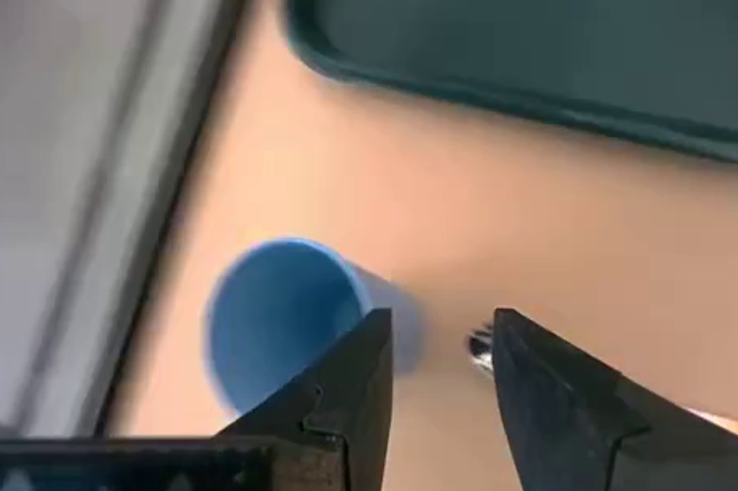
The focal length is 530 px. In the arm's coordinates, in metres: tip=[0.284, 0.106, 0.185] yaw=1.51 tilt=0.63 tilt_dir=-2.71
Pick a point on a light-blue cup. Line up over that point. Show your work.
Light-blue cup: pixel (278, 323)
Where the gripper would land: (529, 340)
Gap right in the image ≈ -0.124 m
Gap up in the image ≈ 0.008 m
Image right, in the arm's axes = (cos(yaw), sin(yaw)) = (cos(1.51), sin(1.51)) = (0.061, 0.998)
Image up, in the arm's axes = (-sin(yaw), cos(yaw)) = (-0.998, 0.061)
Move = gap right · image right + gap up · image up = -0.124 · (0.061, 0.998) + 0.008 · (-0.998, 0.061) = (-0.016, -0.123) m
New position = tip + move = (0.284, 0.106) + (-0.016, -0.123) = (0.268, -0.017) m
Distance to move = √((-0.016)² + (-0.123)²) = 0.124 m
Lined up before the move (within 0.02 m)? 0.124 ≥ 0.02, so no
